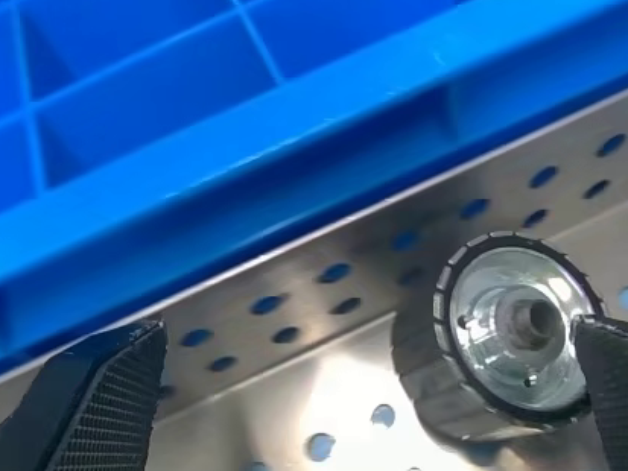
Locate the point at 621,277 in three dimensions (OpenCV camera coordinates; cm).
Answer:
(7.3, 1.0, 14.3)

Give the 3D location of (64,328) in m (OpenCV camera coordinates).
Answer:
(-0.047, 0.018, 0.111)

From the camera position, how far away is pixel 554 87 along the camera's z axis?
0.393 feet

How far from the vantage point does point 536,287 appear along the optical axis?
0.400 feet

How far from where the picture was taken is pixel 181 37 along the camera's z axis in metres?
0.152

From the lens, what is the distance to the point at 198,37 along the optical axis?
0.497 ft

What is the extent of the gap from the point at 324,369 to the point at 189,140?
0.219 ft

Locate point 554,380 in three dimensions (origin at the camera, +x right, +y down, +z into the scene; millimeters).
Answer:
(46, 28, 115)

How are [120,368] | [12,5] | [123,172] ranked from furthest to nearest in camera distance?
[12,5] → [123,172] → [120,368]

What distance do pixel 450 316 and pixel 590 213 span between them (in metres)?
0.056

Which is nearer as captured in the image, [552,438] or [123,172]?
[123,172]

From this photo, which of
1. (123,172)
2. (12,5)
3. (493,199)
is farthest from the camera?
(12,5)

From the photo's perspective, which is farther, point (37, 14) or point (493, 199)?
point (37, 14)

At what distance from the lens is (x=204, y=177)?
3.92 inches

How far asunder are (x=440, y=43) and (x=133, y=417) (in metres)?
0.079

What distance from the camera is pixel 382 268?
13.0 centimetres

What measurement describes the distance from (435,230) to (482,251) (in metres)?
0.010

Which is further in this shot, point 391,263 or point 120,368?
point 391,263

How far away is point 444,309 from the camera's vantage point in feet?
0.389

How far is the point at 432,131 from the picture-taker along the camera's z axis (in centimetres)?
11.9

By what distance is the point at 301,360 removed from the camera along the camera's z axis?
0.146 meters

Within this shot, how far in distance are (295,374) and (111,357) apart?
0.071m
